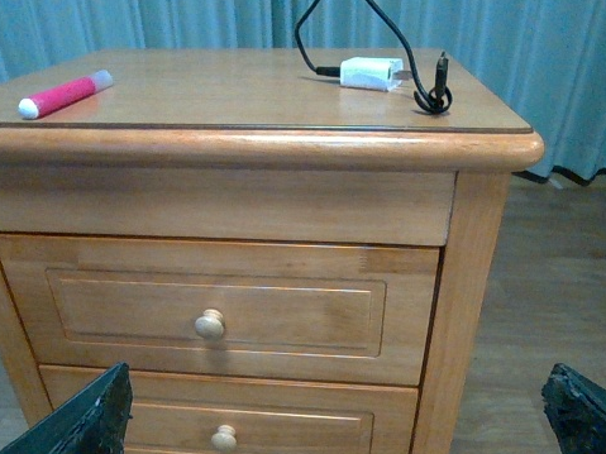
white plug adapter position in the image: (372, 73)
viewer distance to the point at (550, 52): 1.247 m.
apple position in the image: Not in view.
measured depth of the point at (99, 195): 0.382 m.
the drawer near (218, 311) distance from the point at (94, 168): 0.151 m.
